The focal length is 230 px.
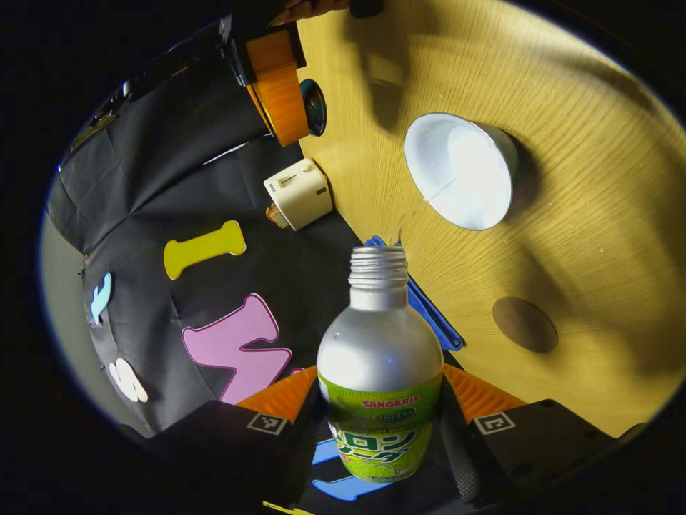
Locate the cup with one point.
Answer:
(460, 172)

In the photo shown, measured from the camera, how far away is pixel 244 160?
2.369 ft

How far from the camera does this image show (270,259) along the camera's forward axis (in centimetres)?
67.3

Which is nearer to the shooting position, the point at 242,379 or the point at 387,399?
the point at 387,399

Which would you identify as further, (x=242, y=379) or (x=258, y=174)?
(x=258, y=174)

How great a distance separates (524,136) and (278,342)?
63.3 centimetres

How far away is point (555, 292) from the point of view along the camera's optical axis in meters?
0.127

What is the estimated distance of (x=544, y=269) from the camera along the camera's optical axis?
5.09 inches

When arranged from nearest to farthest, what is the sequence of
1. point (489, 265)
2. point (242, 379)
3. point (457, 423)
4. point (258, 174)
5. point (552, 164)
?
1. point (457, 423)
2. point (552, 164)
3. point (489, 265)
4. point (242, 379)
5. point (258, 174)

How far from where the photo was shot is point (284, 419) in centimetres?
6.6

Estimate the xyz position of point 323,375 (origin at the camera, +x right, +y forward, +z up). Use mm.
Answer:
(-11, 91, -61)

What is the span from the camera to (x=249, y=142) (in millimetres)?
715

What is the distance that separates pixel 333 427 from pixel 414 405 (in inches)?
2.09

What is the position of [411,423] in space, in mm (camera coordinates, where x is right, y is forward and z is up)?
(27, 75, -87)

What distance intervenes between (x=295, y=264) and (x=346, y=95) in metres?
0.531

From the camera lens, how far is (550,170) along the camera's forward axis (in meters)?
0.083

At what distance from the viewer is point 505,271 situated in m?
0.183

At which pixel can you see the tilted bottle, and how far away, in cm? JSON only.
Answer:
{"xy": [380, 372], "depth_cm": 7.6}

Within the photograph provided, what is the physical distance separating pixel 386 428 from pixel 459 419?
34mm
